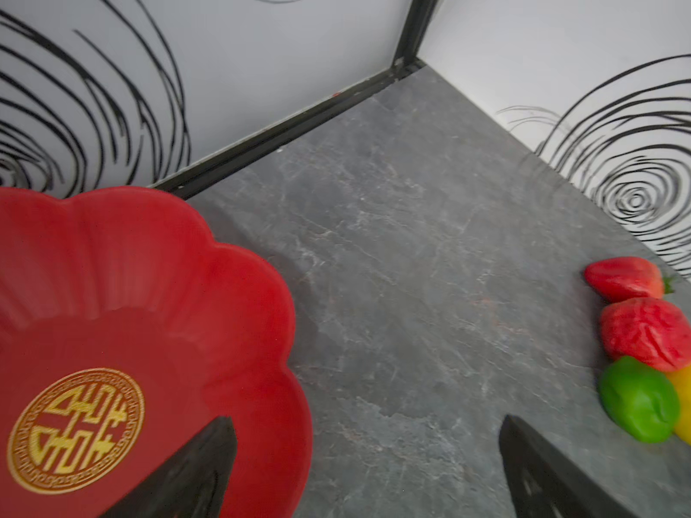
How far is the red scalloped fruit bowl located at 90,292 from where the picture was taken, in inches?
8.2
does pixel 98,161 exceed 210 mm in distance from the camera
Yes.
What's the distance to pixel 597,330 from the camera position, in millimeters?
306
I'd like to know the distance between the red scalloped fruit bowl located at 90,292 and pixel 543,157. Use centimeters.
60.1
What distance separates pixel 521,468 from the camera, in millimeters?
76
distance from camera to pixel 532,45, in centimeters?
41.4
